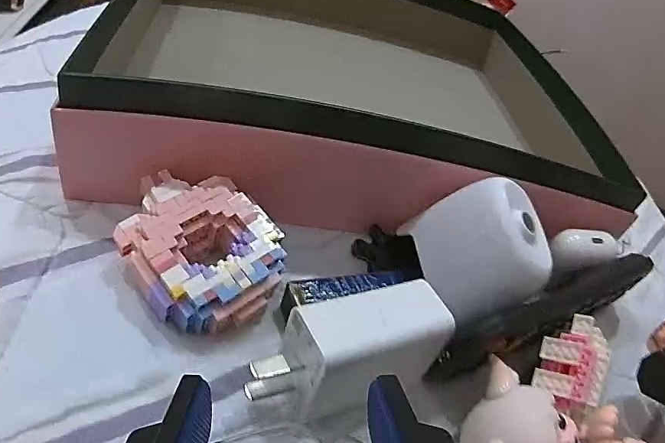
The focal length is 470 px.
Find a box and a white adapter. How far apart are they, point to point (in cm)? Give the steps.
Box: pixel (349, 93), depth ≈ 27.8 cm
White adapter: pixel (344, 342), depth ≈ 13.0 cm
Gap across the image ≈ 13.1 cm
Depth gap = 27.8 - 13.0 = 14.8 cm
Total distance = sqrt(gap across the image^2 + depth gap^2) = sqrt(13.1^2 + 14.8^2) = 19.8 cm
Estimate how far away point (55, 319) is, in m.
0.149
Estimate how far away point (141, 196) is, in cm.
18.5
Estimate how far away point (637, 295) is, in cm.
23.1
